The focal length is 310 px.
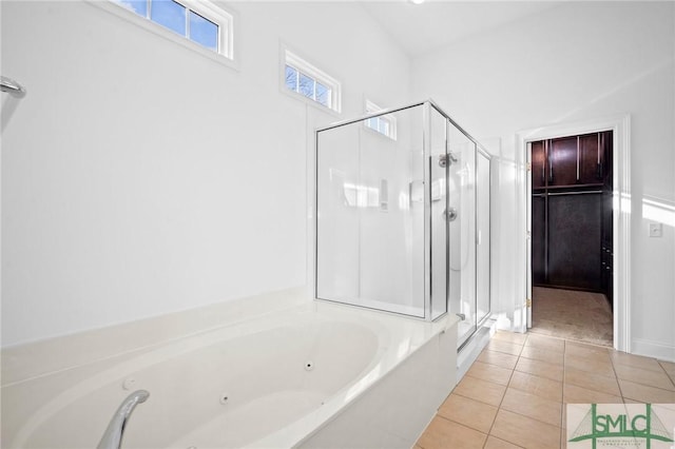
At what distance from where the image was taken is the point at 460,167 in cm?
251

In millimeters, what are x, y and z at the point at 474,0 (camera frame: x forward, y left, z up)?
(3027, -1325, 2175)

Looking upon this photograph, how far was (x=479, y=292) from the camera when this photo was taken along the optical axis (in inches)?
120

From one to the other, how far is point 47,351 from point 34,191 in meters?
0.62

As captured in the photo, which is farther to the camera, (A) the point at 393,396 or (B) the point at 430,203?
(B) the point at 430,203

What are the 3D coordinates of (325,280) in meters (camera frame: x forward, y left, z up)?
(2.43, 0.09, -0.44)

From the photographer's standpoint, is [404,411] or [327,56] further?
[327,56]

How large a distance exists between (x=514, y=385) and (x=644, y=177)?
213cm

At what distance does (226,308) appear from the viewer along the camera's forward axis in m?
1.82

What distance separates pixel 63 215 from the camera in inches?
49.3

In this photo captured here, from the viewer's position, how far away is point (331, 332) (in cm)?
195

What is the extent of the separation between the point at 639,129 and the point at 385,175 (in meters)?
2.34

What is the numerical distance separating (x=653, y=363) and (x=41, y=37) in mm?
4323

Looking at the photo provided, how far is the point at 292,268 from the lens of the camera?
2.28 meters

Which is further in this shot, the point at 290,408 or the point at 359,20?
the point at 359,20

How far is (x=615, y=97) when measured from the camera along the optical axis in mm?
2840

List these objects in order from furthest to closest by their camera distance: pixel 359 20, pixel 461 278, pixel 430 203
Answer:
pixel 359 20
pixel 461 278
pixel 430 203

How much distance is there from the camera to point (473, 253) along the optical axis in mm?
2924

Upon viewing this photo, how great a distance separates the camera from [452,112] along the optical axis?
3.69m

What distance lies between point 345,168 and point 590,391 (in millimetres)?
2285

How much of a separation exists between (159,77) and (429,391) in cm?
219

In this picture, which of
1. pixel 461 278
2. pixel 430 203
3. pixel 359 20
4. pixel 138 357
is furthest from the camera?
pixel 359 20

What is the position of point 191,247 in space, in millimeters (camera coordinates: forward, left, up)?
(1674, 784, -122)
